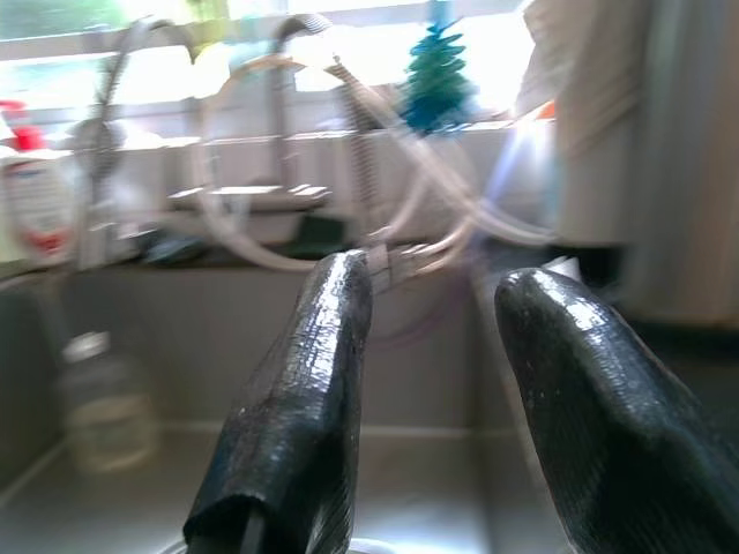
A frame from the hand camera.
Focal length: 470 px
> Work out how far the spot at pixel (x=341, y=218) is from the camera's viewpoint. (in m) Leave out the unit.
0.547
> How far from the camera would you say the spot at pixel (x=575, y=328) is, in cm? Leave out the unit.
7.0
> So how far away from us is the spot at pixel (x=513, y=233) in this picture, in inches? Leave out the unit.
18.8
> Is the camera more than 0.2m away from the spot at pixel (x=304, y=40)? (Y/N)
Y
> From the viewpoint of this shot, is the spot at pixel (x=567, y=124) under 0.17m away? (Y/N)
N
